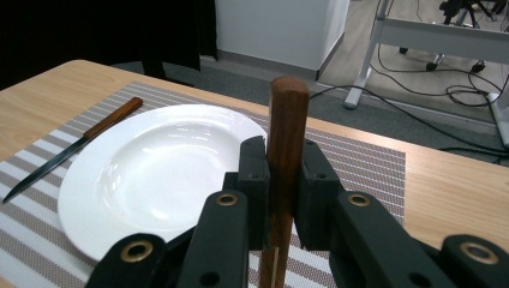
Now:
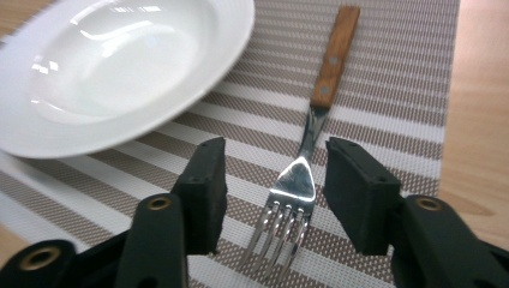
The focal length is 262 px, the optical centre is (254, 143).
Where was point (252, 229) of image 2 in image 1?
out of view
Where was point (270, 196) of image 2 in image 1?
out of view
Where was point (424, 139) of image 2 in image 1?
hidden
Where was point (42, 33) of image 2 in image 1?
[109, 145]
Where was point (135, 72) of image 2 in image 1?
[180, 187]
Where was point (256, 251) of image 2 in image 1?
out of view
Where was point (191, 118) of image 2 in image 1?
hidden
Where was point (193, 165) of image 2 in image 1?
on the gripper
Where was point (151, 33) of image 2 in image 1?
[192, 153]
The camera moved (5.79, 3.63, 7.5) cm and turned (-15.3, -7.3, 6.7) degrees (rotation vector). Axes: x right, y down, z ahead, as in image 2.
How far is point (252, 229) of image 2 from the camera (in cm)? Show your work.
Match in image 1: out of view, so can't triangulate
Depth ≈ 13.5 cm
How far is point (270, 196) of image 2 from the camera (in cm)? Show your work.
Match in image 1: out of view, so can't triangulate
Depth ≈ 14.3 cm
